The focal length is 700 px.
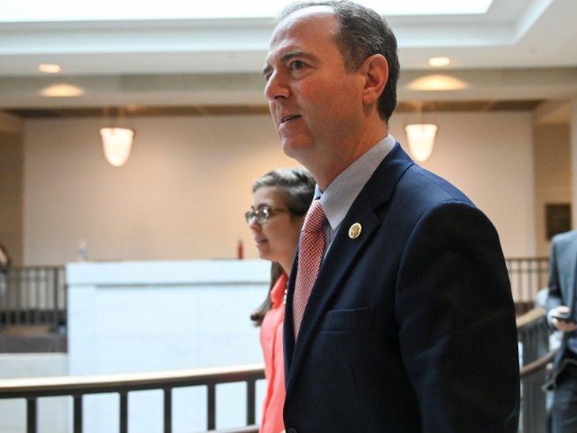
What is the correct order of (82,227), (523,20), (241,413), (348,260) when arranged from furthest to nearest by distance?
(82,227)
(241,413)
(523,20)
(348,260)

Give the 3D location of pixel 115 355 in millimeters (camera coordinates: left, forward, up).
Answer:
(2249, 9082, -1803)

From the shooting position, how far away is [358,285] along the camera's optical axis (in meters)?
1.11

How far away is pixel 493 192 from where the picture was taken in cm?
1223

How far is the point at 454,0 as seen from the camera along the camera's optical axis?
7.48 metres

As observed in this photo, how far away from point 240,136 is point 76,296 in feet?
15.4

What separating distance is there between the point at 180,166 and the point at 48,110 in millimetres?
2453

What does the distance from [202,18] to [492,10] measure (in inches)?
118

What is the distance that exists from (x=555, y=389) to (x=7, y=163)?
506 inches

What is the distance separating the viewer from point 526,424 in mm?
4403

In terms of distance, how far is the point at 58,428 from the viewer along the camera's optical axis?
9832 millimetres

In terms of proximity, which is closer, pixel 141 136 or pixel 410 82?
pixel 410 82

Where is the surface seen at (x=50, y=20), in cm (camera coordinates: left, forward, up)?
(252, 736, 207)

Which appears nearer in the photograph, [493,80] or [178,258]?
[493,80]

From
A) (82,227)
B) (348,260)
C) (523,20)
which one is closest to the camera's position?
(348,260)

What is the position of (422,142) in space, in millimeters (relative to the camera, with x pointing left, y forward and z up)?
(-1773, 9373, 984)

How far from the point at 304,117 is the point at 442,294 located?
15.7 inches

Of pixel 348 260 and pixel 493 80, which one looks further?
pixel 493 80

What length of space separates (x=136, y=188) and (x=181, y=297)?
396cm

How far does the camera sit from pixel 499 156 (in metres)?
12.3

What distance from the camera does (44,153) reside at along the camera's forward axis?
41.3 feet

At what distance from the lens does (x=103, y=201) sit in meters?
12.5

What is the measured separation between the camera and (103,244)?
12.5 metres
